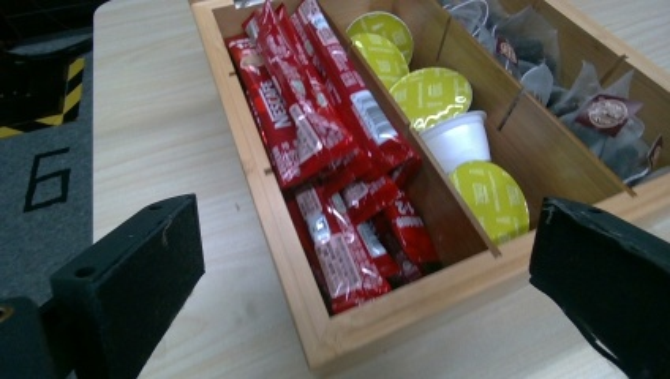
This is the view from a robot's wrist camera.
From the viewpoint, the spot at (489, 116) is farther than the spot at (356, 98) by approximately 3.4 cm.
The distance of the spot at (356, 250) from the spot at (489, 116) is about 12.3 cm.
The spot at (362, 135) lies at a distance from the spot at (41, 38) of about 162.8 cm.
For the spot at (362, 135) versus the spot at (41, 38), closer to the camera is the spot at (362, 135).
The distance between the lens and the spot at (356, 250) is 15.3 cm.
The depth of the spot at (503, 133) is 20.0 cm.
